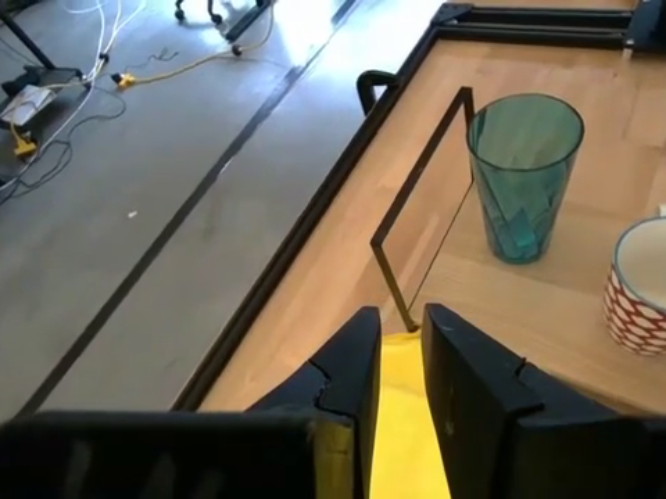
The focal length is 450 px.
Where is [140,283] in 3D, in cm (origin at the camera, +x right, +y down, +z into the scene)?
(-81.9, 14.6, 195.6)

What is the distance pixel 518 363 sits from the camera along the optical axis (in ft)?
0.238

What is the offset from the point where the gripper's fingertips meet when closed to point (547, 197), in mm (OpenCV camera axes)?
(164, -64, 258)

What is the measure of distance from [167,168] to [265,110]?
61.1cm

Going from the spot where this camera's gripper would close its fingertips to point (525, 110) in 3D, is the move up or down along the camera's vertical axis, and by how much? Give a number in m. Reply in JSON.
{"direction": "up", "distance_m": 0.142}

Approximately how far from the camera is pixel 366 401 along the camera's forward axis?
0.074 metres

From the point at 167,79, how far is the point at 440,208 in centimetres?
289.7

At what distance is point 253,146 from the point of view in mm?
2324

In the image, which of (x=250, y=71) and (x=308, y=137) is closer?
(x=308, y=137)

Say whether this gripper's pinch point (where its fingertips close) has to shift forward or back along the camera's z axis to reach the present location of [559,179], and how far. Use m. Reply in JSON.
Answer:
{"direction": "forward", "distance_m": 0.242}

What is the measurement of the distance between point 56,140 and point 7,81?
32.50 inches

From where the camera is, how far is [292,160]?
217.1 cm

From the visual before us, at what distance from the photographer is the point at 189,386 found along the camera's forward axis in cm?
53.1

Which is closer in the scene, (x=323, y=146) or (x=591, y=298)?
(x=591, y=298)

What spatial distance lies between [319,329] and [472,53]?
1.801 ft

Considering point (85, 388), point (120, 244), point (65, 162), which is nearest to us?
point (85, 388)

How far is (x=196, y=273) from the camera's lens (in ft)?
6.234

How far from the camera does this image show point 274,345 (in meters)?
0.547

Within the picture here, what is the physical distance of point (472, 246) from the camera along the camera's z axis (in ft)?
1.619

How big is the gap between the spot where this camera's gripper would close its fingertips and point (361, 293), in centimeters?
44.6

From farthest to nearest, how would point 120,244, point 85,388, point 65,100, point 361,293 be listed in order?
point 65,100, point 120,244, point 85,388, point 361,293

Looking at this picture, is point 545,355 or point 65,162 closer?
point 545,355

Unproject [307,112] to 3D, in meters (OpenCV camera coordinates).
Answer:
(-0.132, -0.715, 2.369)

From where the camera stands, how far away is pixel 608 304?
0.371 metres

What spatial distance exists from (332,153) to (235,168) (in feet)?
1.638

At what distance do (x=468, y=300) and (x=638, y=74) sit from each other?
460 millimetres

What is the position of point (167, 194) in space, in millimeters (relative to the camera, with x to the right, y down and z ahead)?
(-821, -272, 2274)
